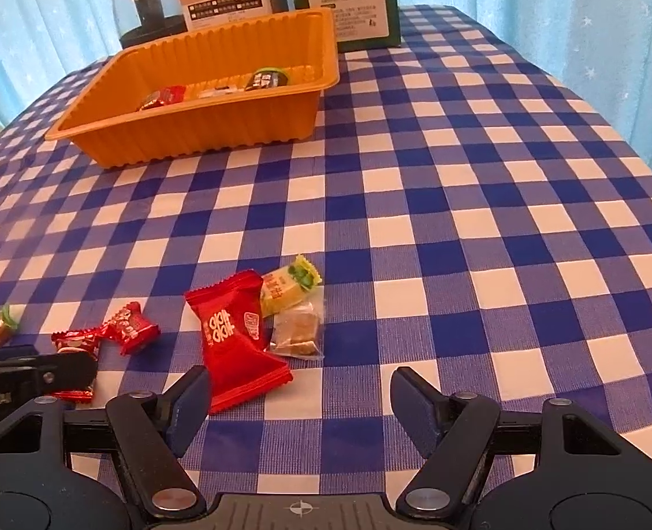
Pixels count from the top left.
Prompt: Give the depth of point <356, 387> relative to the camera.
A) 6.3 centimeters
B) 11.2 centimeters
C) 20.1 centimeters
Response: C

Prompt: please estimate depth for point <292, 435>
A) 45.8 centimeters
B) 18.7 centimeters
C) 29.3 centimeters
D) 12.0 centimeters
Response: B

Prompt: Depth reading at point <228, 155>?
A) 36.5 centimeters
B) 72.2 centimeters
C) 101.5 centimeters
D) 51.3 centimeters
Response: A

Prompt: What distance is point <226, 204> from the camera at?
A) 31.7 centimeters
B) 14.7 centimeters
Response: A

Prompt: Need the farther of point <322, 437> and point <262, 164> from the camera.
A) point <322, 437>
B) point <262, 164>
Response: B

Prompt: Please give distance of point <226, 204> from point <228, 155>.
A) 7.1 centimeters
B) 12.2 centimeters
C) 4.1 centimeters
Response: A

